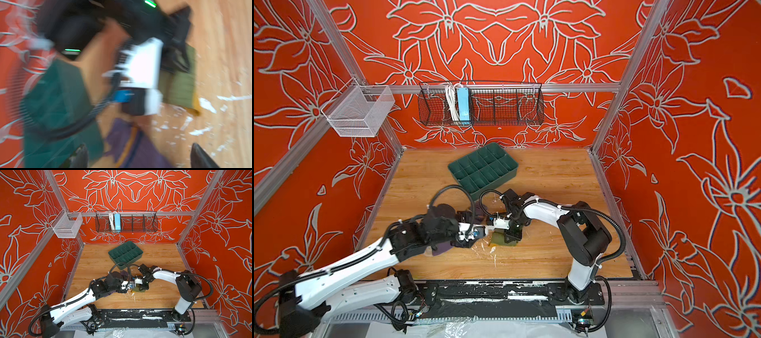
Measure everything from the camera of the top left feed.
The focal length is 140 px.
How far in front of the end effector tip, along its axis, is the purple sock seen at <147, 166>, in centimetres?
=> 9.8
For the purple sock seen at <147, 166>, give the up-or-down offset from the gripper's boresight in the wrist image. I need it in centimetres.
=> down 18.0
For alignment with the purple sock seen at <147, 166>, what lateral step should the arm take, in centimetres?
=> right 2.3
